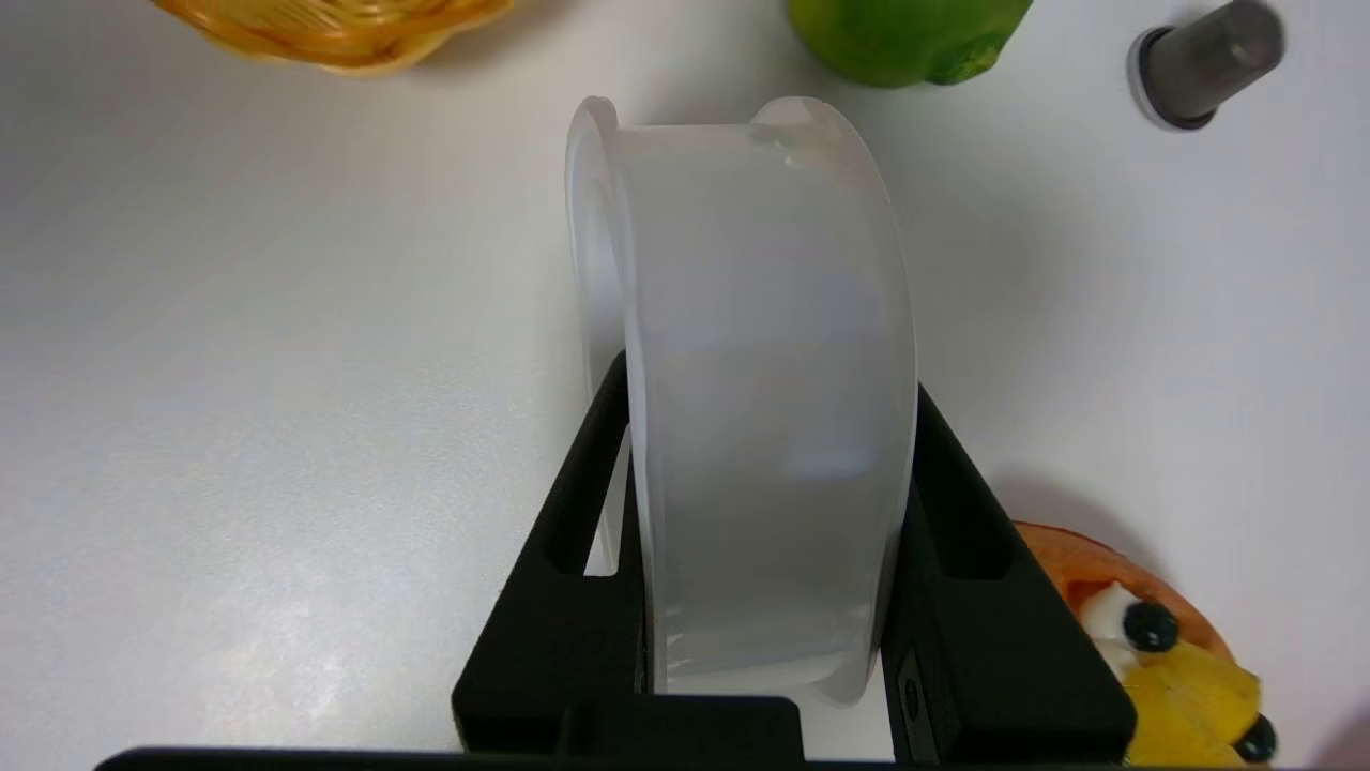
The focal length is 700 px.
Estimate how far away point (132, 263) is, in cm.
17.0
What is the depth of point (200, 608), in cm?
17.1
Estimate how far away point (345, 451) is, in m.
0.180
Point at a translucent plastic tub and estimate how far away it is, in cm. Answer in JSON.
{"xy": [740, 266], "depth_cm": 8.2}
